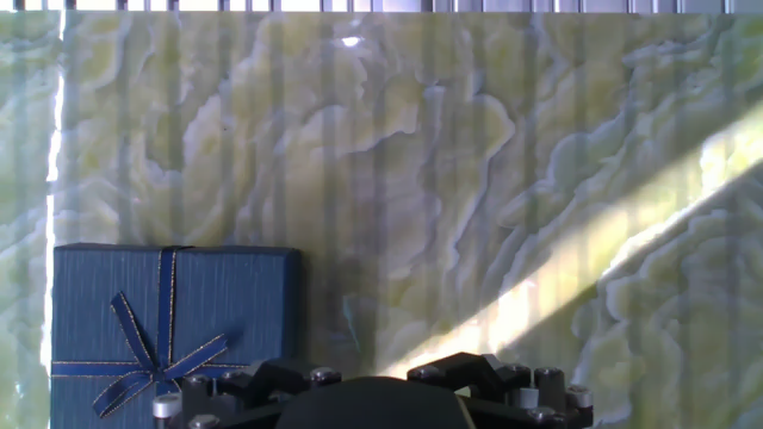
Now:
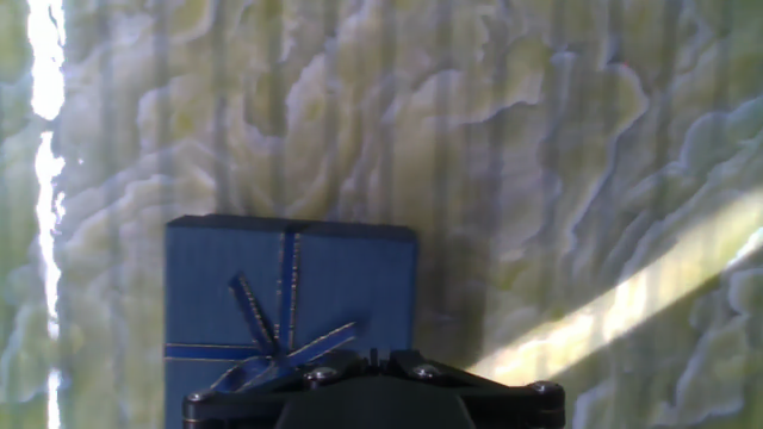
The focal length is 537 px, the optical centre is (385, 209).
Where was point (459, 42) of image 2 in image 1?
[340, 81]
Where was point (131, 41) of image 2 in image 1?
[44, 90]
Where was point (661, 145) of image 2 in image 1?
[528, 166]
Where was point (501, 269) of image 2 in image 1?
[390, 287]
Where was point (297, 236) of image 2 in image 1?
[174, 255]
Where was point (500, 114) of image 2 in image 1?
[381, 144]
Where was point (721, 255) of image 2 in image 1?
[596, 265]
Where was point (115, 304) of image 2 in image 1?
[24, 335]
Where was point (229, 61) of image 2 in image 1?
[131, 104]
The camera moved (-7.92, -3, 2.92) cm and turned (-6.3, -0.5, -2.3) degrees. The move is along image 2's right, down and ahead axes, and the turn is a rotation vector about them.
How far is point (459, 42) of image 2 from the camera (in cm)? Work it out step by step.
Same point in image 1: (340, 81)
Lens distortion: small
Without the rotation = (340, 81) rotated by (6.3, 0.5, 2.3) degrees = (350, 15)
Shift in x = 350 - 459 = -109 px
Pixels from centre = 350 - 385 = -35 px
Depth = (focal length * move right - pixels from centre * move ahead) / shift = (537 * (-7.92) - (-35) * 2.92) / (-109) = (-4253.04 - (-102.2)) / (-109) = -4150.84 / (-109) = 38.1 cm
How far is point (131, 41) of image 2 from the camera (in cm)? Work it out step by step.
Same point in image 1: (44, 90)
Lens distortion: small
Without the rotation = (44, 90) rotated by (6.3, 0.5, 2.3) degrees = (46, 13)
Shift in x = 46 - 131 = -85 px
Pixels from centre = 46 - 385 = -339 px
Depth = (focal length * move right - pixels from centre * move ahead) / shift = (537 * (-7.92) - (-339) * 2.92) / (-85) = (-4253.04 - (-989.88)) / (-85) = -3263.16 / (-85) = 38.4 cm
